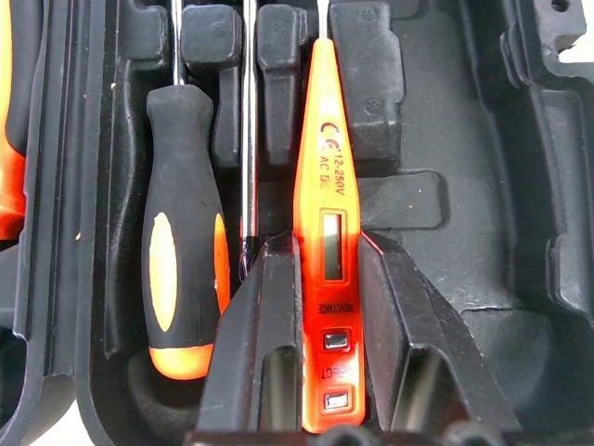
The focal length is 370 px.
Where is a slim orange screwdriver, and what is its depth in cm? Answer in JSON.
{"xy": [327, 220], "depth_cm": 9.2}
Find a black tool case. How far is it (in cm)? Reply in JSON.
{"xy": [471, 124], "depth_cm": 12.1}
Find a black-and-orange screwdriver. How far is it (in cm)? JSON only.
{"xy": [184, 239], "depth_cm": 9.7}
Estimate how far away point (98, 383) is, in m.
0.092
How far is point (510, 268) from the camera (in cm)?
11.4
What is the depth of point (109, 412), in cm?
9.2
